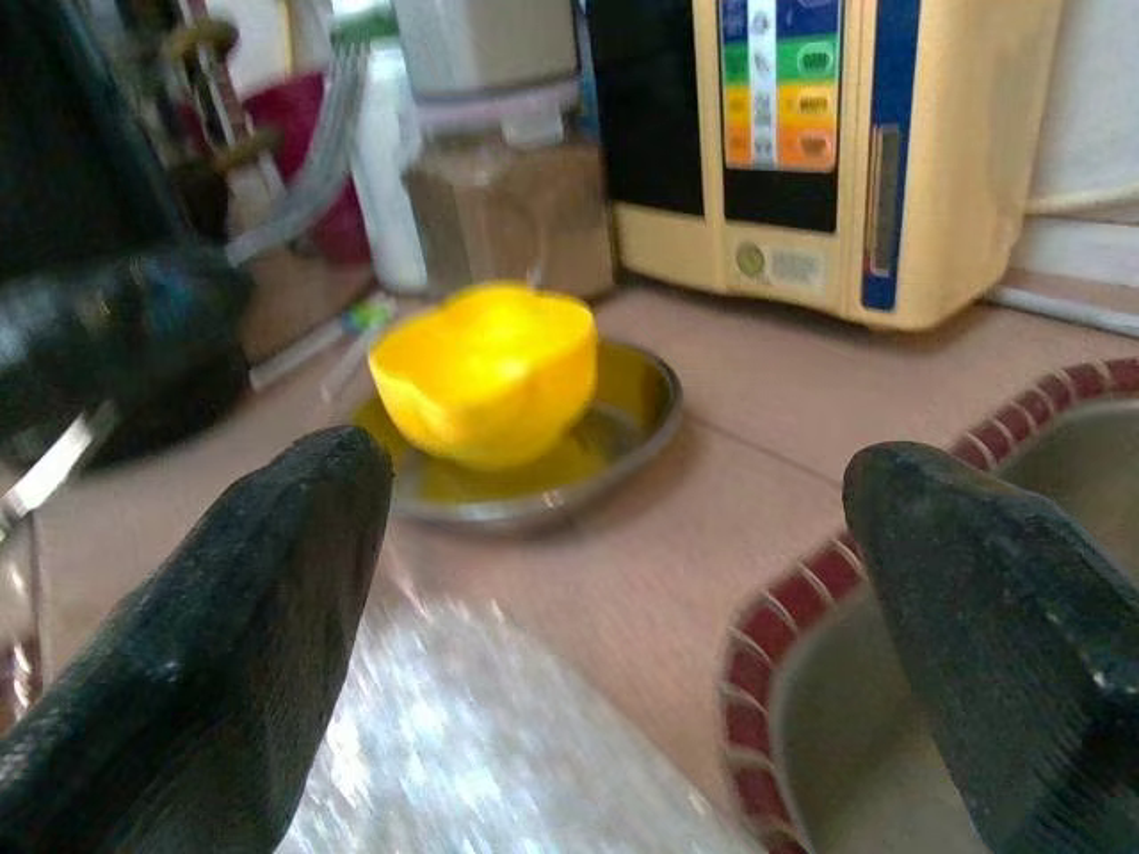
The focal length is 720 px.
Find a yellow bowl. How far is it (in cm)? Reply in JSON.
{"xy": [504, 410], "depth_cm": 28.5}
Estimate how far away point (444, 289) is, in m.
0.499
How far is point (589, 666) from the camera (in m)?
0.231
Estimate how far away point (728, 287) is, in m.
0.423
